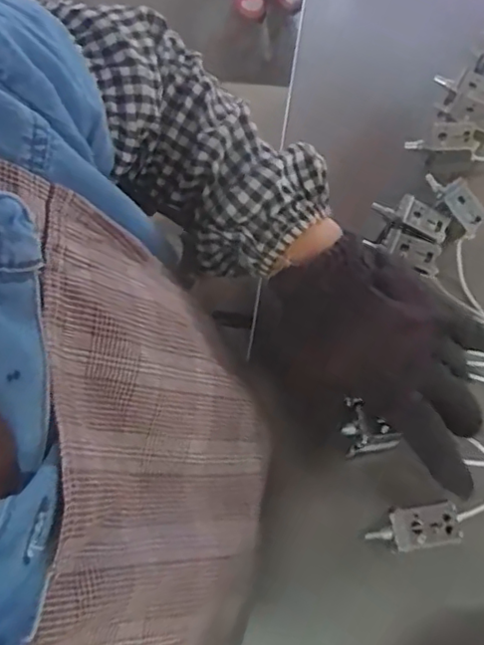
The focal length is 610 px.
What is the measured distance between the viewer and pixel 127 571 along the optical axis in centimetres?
25.2

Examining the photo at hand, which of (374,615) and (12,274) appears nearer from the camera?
(12,274)

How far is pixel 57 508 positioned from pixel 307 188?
9.16 inches

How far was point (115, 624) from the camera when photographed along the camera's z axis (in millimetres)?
247

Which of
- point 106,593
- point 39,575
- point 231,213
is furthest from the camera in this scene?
point 231,213

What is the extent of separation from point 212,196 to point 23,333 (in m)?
0.181

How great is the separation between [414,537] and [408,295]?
0.459 feet

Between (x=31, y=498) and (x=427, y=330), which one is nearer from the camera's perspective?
(x=31, y=498)

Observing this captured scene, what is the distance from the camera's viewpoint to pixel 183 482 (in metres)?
0.300

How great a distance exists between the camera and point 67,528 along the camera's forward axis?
0.214 metres

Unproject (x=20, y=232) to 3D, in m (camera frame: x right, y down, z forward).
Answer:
(-0.078, -0.032, 0.211)

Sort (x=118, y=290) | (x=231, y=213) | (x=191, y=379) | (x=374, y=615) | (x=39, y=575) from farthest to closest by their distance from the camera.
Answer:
(x=374, y=615) > (x=231, y=213) > (x=191, y=379) > (x=118, y=290) > (x=39, y=575)

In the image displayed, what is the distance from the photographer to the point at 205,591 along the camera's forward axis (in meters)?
0.287

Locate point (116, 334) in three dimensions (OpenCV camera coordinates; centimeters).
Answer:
(-5.5, 0.5, 26.4)

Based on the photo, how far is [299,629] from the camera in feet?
1.396

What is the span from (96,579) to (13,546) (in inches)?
2.04

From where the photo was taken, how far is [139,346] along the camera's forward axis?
273 mm

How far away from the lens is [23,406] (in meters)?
0.214

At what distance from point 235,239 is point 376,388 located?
12.0cm

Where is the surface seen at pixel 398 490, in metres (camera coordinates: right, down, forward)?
(0.112, 0.119, 0.441)

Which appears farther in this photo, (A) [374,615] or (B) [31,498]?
(A) [374,615]

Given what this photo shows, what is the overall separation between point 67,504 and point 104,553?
45mm

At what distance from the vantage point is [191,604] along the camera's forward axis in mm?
279
